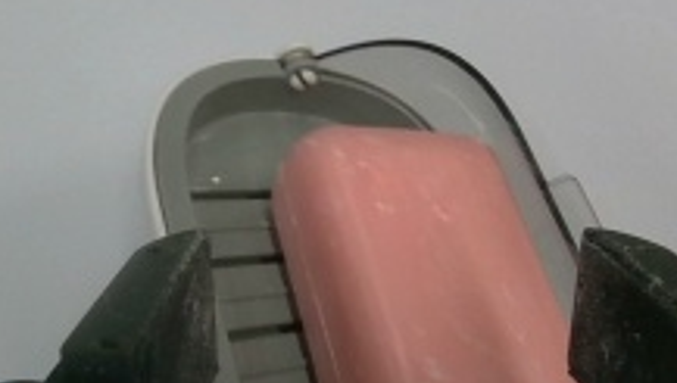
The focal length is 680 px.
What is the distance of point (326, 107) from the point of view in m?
0.173

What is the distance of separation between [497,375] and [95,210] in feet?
0.418

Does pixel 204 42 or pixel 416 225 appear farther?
pixel 204 42

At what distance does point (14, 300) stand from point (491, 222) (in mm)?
131

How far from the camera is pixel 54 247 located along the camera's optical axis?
19.4 cm

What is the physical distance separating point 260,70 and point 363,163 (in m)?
0.037

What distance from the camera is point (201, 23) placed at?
235mm

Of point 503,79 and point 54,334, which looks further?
point 503,79

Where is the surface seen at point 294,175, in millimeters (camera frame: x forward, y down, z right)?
(147, -3, -9)

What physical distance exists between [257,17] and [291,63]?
0.077 metres

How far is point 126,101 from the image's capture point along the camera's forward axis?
0.219m

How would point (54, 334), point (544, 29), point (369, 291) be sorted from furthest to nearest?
point (544, 29), point (54, 334), point (369, 291)

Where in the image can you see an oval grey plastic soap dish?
(198, 154)

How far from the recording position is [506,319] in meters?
0.138

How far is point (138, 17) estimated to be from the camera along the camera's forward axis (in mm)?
235

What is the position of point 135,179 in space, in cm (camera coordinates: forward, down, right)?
(20.5, -0.3, -6.1)

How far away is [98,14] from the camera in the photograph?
0.771 ft

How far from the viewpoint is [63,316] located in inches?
7.27
